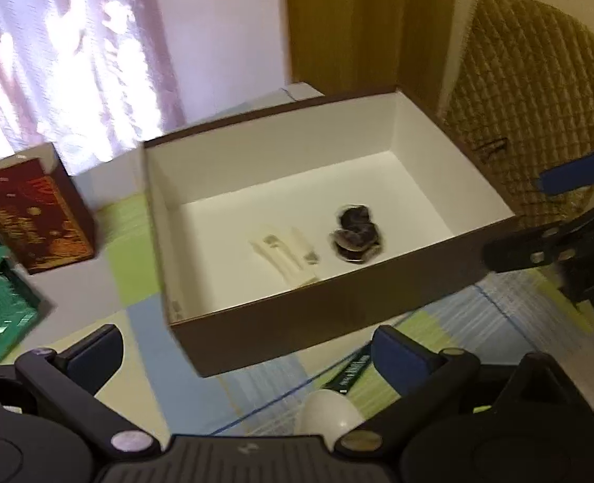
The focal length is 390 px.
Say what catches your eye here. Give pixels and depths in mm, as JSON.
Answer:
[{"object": "dark green tube", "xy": [352, 372], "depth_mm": 367}, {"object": "dark red carton", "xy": [37, 213], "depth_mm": 370}, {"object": "dark scrunchie", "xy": [352, 241], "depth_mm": 432}]

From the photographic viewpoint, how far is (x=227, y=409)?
0.349 meters

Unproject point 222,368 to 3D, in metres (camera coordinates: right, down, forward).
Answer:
(-0.070, 0.123, 0.362)

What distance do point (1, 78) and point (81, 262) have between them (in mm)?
1040

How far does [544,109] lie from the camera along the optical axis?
0.685 metres

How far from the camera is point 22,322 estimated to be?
37.6 centimetres

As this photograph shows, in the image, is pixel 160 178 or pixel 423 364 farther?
pixel 160 178

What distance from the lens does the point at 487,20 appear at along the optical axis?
0.696 meters

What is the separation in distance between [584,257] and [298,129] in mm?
410

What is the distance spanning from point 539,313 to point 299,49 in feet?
1.896

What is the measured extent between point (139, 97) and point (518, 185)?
132.8cm

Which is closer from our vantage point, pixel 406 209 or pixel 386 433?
pixel 386 433

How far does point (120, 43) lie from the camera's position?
3.827 feet

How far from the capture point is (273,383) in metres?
0.367

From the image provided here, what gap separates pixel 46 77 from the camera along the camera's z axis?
108.8cm

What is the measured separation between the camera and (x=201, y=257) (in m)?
0.460

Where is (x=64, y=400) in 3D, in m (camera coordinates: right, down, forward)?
(-0.047, 0.034, 0.066)

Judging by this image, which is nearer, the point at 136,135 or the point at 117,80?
the point at 117,80
